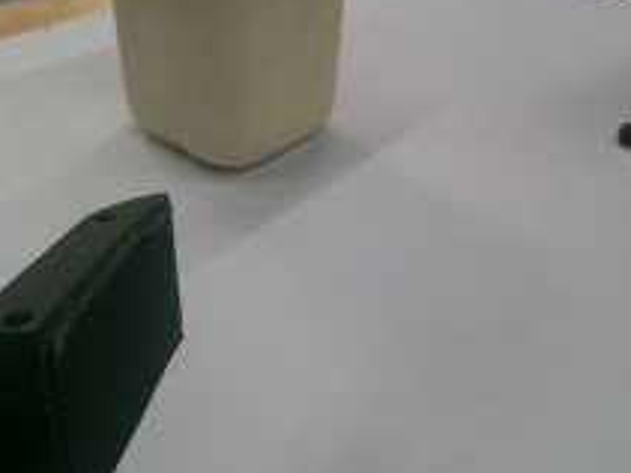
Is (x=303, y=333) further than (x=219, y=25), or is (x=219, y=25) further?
(x=219, y=25)

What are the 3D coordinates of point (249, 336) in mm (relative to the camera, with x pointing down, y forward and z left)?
(34, 226, 22)

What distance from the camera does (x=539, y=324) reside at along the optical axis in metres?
0.237

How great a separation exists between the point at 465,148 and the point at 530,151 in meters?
0.036

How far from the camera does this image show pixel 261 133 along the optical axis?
0.289m

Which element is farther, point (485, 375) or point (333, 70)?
point (333, 70)

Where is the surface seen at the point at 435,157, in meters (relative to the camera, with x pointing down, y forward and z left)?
(-0.040, 0.322, -0.061)

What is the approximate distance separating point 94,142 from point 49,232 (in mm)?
68

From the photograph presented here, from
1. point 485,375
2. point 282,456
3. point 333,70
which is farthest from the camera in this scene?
point 333,70

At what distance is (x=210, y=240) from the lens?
0.265 m

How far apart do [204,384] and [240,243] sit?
0.070 meters

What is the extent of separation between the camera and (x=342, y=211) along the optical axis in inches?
11.22

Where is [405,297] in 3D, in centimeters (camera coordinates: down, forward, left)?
(2.3, 24.5, -3.5)

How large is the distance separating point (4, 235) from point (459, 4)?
1.211ft

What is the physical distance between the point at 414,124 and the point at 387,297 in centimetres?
13.5

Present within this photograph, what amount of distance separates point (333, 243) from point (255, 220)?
0.116 ft

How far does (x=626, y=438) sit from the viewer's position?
20.0 centimetres

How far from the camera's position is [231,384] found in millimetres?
210

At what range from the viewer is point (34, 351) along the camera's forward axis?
0.218 ft

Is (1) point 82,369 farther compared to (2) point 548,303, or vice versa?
(2) point 548,303

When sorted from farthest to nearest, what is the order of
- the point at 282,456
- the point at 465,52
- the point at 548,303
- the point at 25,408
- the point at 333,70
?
the point at 465,52
the point at 333,70
the point at 548,303
the point at 282,456
the point at 25,408

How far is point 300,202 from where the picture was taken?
0.289m

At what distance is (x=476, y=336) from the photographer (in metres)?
0.231
